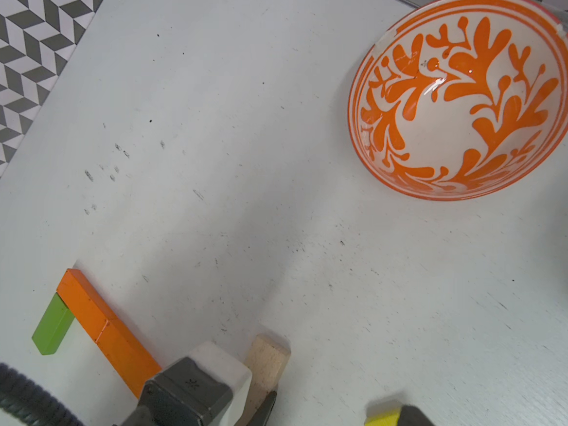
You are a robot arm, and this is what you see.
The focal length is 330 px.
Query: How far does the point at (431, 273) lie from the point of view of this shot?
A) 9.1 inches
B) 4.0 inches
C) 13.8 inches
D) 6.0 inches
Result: A) 9.1 inches
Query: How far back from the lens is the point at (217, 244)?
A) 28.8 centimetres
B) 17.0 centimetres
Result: A) 28.8 centimetres
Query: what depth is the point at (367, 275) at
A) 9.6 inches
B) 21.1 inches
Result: A) 9.6 inches
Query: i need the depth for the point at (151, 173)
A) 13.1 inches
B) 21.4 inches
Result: A) 13.1 inches
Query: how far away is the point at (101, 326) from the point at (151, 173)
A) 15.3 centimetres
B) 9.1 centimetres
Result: A) 15.3 centimetres
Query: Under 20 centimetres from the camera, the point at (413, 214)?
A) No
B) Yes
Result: A) No
